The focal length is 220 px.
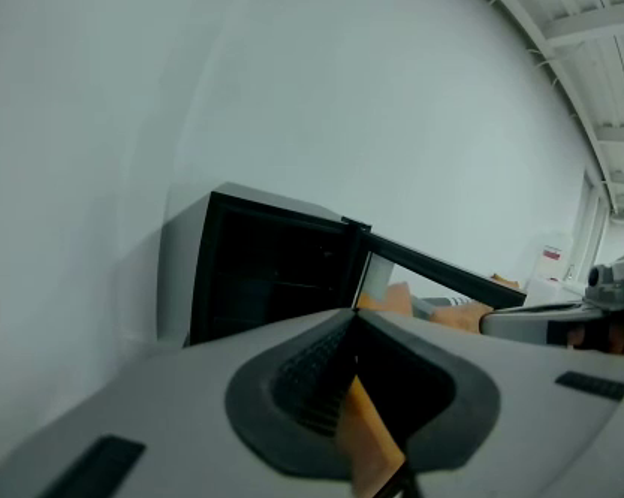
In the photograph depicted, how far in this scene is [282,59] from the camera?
64.9cm

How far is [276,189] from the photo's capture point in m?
0.827

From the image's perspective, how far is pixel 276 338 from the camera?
88mm

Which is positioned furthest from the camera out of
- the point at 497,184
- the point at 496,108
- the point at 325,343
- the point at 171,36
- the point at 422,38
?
the point at 497,184

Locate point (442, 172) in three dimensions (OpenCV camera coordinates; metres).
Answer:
(0.663, -0.375, 0.985)

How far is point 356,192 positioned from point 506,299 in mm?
712

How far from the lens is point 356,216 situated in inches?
37.27

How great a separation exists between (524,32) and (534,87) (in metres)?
0.464

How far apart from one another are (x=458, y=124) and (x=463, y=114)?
0.076 m

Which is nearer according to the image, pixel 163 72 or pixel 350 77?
pixel 163 72

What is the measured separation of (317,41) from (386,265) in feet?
2.820

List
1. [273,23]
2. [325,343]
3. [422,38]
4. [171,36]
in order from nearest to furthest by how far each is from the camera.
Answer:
[325,343] → [171,36] → [273,23] → [422,38]

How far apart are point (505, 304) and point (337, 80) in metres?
0.900

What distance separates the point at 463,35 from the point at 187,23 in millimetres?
1375

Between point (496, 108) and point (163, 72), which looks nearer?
point (163, 72)

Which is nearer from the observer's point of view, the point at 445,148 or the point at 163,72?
the point at 163,72

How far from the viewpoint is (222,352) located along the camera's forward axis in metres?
0.077

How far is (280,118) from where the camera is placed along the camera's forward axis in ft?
2.412

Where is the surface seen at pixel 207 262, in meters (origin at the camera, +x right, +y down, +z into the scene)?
(-0.235, 0.035, 0.505)

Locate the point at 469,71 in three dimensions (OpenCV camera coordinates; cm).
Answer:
(85.6, -96.5, 81.1)

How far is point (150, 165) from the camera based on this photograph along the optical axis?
636mm

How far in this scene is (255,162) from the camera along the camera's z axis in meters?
0.773

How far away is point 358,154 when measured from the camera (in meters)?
0.852
